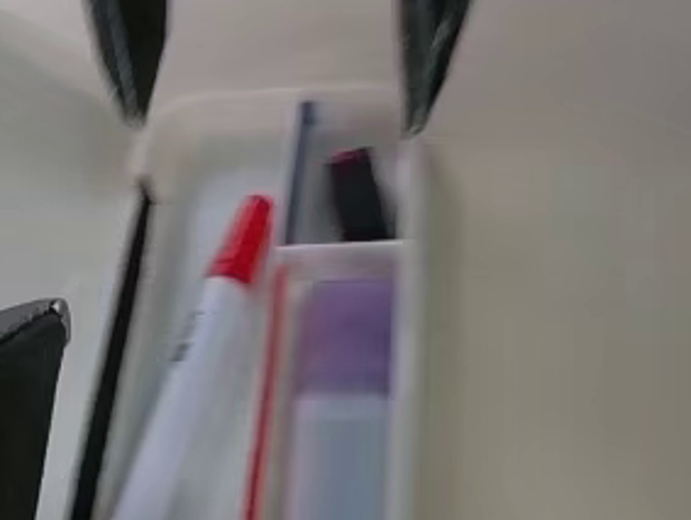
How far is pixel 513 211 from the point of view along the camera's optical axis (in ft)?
0.948

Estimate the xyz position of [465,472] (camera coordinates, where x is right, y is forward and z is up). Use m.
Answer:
(0.030, 0.247, -0.055)

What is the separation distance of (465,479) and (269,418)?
5.4 cm

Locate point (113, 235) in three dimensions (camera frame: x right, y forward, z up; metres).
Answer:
(-0.071, 0.292, 0.007)

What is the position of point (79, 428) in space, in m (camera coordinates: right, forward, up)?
(-0.073, 0.258, -0.046)

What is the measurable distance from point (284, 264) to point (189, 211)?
45 millimetres

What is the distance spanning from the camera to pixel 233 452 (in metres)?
0.257

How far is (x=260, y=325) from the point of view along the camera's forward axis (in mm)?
276

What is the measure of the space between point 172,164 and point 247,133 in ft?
0.088

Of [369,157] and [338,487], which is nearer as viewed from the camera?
[338,487]

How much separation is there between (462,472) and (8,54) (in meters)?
0.181

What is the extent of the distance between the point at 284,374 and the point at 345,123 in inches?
3.61

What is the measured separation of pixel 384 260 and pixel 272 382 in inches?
1.84

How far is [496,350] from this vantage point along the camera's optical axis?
26.5 cm

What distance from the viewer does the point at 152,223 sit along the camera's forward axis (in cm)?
30.2

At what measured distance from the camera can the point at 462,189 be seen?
0.974 ft

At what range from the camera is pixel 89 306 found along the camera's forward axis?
0.278 m

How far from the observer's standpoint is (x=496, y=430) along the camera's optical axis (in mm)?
252

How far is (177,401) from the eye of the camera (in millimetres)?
257
